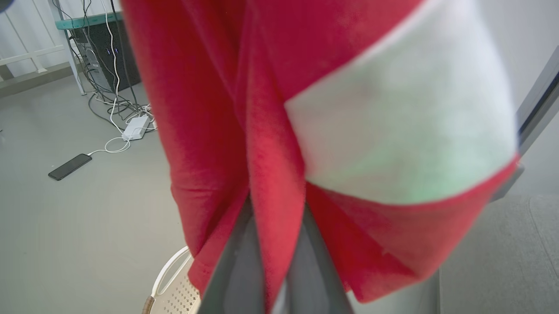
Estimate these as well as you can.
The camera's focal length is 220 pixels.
What's the range from the camera to pixel (63, 41)? Answer in m.
=> 1.4
camera distance: pixel (134, 174) less than pixel (500, 291)? Answer yes or no.
=> No
Depth estimate for pixel (56, 76), please. Answer in m.
=> 1.9
How far is pixel (490, 240) from me, looking through this camera? Answer in m.
=> 0.3
How much distance separates the camera from pixel (98, 116)? Answer in m.
=> 1.3
Can you tell how far pixel (101, 104) is from the camera? Answer in m.
=> 1.4
Roughly how far is pixel (56, 76) from pixel (63, 41) in the actual scene? Answer in m.
=> 0.8
